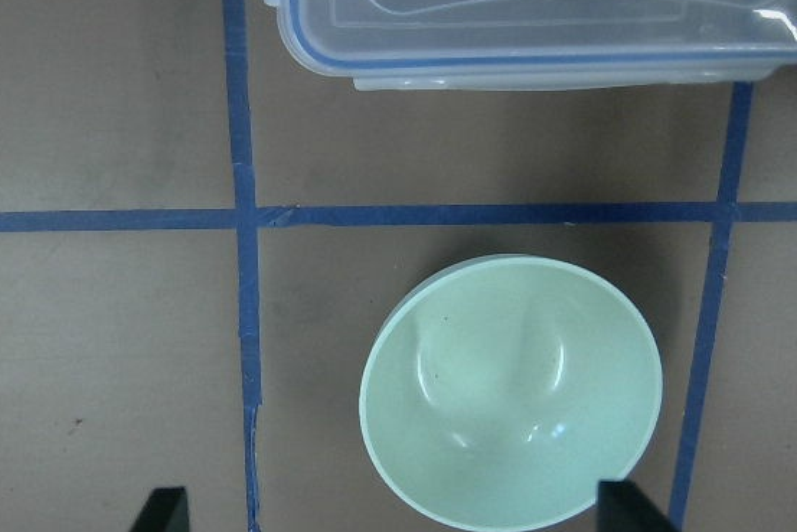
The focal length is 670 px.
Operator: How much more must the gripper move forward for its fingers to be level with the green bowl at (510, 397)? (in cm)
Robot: 18.9
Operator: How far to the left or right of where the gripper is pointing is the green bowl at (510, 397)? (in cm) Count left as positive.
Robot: -7.8
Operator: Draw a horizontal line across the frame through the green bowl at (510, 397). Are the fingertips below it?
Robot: yes
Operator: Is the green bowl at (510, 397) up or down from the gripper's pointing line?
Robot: down
